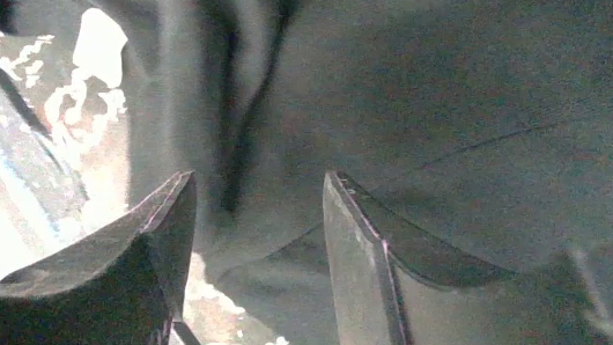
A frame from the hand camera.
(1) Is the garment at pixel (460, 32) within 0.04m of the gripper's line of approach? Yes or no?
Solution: no
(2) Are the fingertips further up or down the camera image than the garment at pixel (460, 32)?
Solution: down
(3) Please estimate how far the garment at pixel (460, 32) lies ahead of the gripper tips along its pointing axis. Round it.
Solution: 1in
